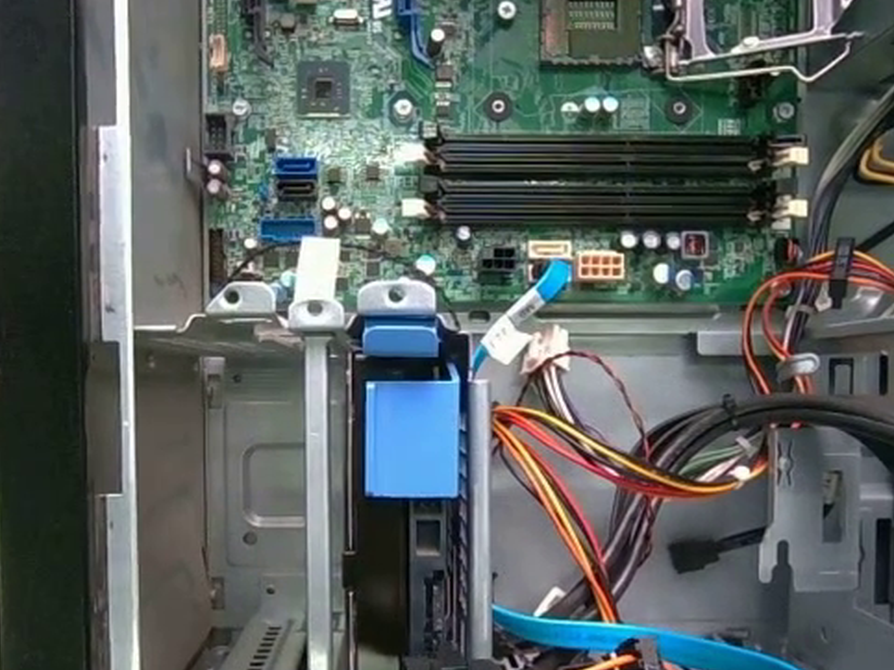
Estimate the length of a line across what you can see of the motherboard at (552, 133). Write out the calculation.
Physical size ≈ 24.4 cm
Edge pixels: (204, 133), (793, 133)
Size in the image = 793 - 204 = 589 px
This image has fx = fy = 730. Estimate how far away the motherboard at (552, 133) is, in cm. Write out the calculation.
Depth = focal length · physical size / size in the image = 730 · 24.4 / 589 = 30.2 cm
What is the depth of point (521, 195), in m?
0.298
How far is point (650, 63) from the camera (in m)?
0.302
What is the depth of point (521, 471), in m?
0.259
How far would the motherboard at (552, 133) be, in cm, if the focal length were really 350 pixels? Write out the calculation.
Depth = focal length · physical size / size in the image = 350 · 24.4 / 589 = 14.5 cm
